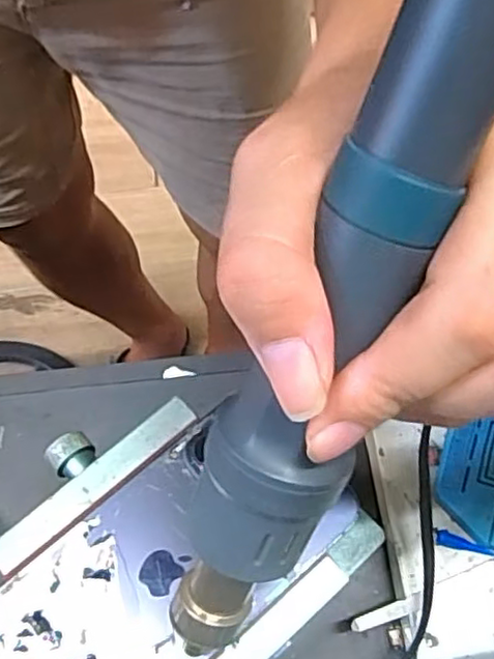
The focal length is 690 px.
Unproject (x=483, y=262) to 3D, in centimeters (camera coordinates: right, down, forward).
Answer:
(4.9, -1.3, 14.3)

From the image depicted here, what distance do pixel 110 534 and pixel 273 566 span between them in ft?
0.327

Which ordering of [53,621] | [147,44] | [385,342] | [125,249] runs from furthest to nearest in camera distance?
[125,249] > [147,44] > [53,621] > [385,342]

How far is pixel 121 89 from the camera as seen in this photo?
23.50 inches

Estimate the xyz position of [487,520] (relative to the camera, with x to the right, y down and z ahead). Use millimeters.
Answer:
(113, 89, 305)

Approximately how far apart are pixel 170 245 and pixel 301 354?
1.192 m

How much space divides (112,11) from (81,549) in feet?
1.290

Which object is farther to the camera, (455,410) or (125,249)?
(125,249)

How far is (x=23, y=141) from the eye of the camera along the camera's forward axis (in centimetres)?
64.3

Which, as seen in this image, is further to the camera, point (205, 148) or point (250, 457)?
point (205, 148)

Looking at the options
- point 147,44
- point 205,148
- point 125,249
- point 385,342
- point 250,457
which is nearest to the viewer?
point 385,342

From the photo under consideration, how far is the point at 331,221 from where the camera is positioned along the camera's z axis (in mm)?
159

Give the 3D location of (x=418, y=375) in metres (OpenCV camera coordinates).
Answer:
(0.038, 0.010, 0.150)

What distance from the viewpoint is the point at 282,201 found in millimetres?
157

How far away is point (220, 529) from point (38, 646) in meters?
0.112

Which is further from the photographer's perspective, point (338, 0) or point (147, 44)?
point (147, 44)

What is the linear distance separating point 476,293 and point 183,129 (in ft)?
1.664

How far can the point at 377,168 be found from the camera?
0.151m

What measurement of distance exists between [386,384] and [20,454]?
10.27 inches

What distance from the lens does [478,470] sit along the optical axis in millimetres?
315

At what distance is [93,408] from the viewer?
0.373 meters

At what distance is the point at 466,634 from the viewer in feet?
0.952

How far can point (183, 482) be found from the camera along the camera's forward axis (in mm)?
283
